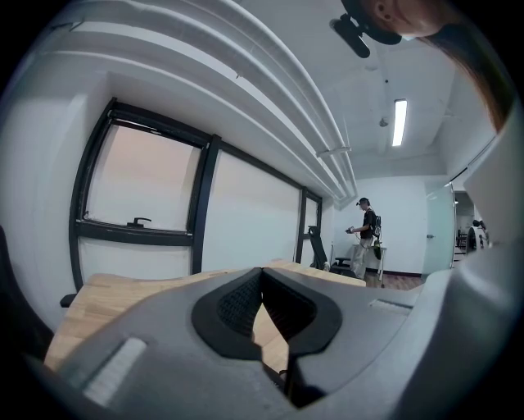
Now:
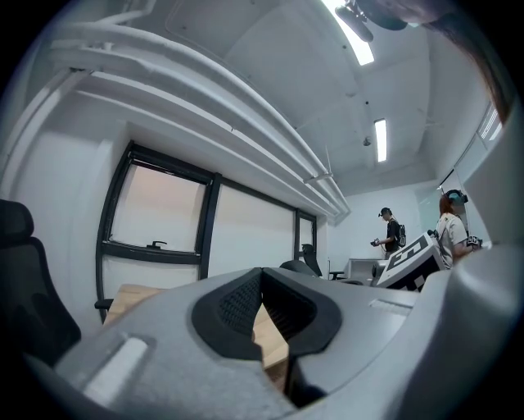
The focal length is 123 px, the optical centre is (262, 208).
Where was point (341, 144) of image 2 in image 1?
[355, 122]
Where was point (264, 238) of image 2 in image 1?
[267, 217]
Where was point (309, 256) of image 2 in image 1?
[315, 238]
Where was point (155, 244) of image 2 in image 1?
[137, 221]
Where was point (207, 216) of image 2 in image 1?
[201, 187]
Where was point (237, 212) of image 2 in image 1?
[238, 185]
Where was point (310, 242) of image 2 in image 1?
[315, 224]
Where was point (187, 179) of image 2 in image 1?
[178, 140]
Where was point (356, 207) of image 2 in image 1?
[362, 192]
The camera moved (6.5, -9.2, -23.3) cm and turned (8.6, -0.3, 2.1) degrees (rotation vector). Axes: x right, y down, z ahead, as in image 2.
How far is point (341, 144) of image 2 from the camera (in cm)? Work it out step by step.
Match in image 1: (355, 122)
Lens distortion: too large to triangulate
Depth by eye ≈ 247.2 cm
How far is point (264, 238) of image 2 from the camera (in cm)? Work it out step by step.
Match in image 1: (267, 217)
Lens distortion: small
With the camera's turn undone = (267, 217) rotated by (-8.6, 0.3, -2.1) degrees = (268, 236)
Disparity in x = 268 − 264 = 4 px, too small to triangulate
Depth by eye ≈ 177.6 cm
